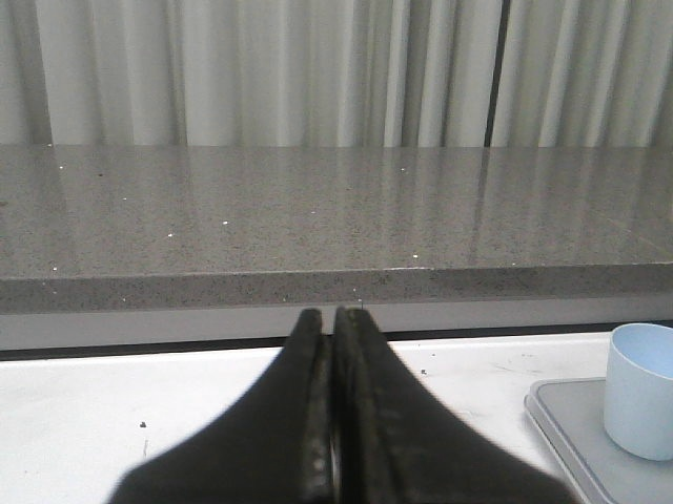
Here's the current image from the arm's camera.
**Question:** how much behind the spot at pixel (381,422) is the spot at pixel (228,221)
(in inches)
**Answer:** 25 inches.

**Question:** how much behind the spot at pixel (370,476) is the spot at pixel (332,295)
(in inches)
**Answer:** 20 inches.

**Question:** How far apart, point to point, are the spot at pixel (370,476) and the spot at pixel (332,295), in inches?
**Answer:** 20 inches.

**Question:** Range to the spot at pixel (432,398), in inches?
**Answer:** 3 inches.

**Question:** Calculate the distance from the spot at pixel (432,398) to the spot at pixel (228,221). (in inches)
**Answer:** 25 inches.

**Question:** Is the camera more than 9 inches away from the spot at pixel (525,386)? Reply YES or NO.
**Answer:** YES.

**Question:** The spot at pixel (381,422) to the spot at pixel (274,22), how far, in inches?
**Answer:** 43 inches.

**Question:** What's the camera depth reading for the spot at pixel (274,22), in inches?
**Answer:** 42 inches.

